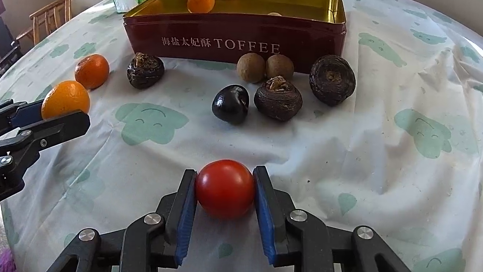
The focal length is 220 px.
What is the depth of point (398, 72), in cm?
17.6
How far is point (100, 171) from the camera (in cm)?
14.4
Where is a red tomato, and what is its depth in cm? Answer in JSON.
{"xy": [224, 183], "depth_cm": 10.1}
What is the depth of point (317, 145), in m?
0.13
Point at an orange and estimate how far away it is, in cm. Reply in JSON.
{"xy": [91, 72], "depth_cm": 20.1}
